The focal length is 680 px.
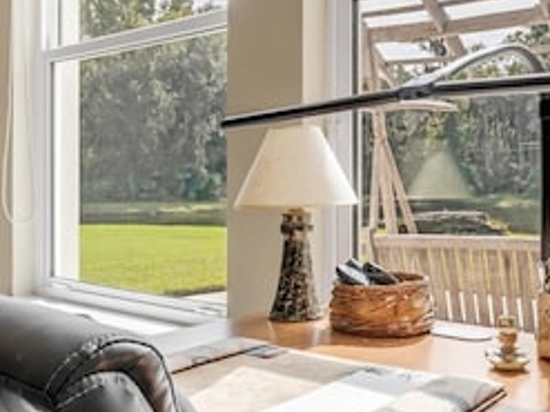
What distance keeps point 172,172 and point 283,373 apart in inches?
53.4

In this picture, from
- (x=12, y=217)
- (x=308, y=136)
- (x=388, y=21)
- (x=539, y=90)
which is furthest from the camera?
(x=12, y=217)

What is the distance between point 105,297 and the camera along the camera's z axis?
2.59 meters

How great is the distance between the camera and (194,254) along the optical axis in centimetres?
226

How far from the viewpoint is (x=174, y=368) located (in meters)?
1.09

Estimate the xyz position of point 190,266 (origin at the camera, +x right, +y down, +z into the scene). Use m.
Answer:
(-0.26, 0.19, 2.28)

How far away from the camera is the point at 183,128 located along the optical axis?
2267 millimetres

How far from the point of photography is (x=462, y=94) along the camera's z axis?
1.10 metres

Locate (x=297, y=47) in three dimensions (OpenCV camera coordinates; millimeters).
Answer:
(62, -392, 1680)

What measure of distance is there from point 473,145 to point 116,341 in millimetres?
1102

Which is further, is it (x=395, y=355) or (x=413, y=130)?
(x=413, y=130)

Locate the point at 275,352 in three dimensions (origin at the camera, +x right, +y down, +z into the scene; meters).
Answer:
(0.01, 0.24, 1.16)

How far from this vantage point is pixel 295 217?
4.69ft

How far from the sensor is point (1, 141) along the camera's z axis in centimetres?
286

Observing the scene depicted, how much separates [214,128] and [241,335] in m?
0.95

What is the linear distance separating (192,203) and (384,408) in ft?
4.81

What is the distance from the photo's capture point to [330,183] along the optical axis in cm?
133

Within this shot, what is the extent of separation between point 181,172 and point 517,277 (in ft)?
4.02

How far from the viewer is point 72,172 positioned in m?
2.76

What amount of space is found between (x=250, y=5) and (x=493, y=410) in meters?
1.29

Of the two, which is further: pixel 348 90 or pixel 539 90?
pixel 348 90

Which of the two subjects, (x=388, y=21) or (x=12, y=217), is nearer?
(x=388, y=21)

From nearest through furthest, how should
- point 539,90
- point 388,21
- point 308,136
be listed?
1. point 539,90
2. point 308,136
3. point 388,21
